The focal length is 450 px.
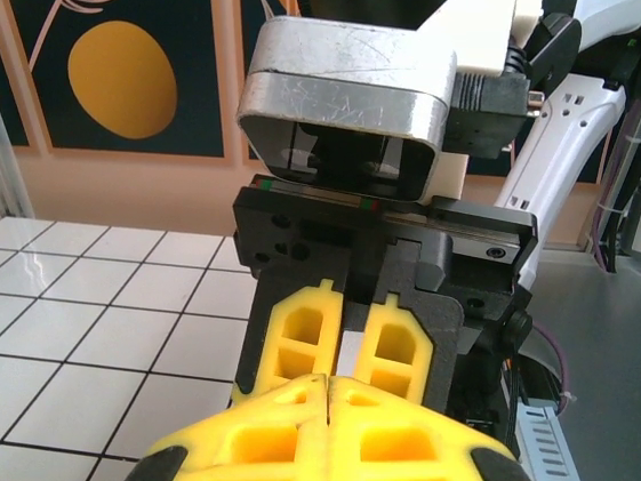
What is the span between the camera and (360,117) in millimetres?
86

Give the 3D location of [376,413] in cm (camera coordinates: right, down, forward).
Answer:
(0.9, 2.8, 7.5)

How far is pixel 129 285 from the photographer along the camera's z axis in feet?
2.052

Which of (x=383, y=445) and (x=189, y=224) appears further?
(x=189, y=224)

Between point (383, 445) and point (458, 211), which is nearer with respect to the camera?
point (383, 445)

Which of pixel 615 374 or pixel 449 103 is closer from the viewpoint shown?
pixel 449 103

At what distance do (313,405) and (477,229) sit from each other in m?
0.091

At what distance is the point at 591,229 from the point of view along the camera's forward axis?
71.0cm

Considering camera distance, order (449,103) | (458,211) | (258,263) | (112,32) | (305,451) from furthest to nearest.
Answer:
(112,32) → (258,263) → (458,211) → (449,103) → (305,451)

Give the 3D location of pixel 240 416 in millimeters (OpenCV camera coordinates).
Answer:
(-13, 29, 74)

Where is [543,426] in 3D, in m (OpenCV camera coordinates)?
(0.222, 0.185, 0.449)

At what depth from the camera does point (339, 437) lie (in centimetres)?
6.8

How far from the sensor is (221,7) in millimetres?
630

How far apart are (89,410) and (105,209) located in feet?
1.514

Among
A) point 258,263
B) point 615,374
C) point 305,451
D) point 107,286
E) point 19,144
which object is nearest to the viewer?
point 305,451

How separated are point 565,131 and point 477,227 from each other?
31.4 cm

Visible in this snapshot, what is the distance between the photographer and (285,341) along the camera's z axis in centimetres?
12.7

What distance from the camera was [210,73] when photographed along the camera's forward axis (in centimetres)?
68.0

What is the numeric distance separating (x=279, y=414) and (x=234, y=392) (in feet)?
0.182

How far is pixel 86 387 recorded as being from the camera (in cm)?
47.5

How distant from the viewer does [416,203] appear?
5.87 inches

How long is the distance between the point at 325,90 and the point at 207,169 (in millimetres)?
706

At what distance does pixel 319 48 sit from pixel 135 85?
70.9 cm
